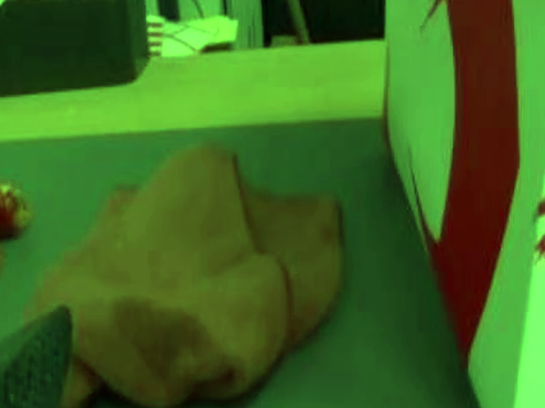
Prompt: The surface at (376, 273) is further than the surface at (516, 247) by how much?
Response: approx. 14.0 centimeters

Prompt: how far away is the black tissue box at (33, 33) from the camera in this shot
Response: approx. 70.3 centimeters

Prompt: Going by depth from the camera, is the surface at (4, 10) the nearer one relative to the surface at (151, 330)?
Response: no

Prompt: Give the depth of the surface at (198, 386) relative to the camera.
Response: approx. 25.9 centimeters

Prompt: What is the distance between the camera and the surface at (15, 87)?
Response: approx. 72.0 centimeters

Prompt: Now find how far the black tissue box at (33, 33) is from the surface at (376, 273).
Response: approx. 50.8 centimeters

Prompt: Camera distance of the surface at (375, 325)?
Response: approx. 30.7 centimeters

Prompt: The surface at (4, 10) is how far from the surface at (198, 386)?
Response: approx. 55.0 centimeters

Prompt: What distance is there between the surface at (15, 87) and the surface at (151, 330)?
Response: approx. 54.3 centimeters

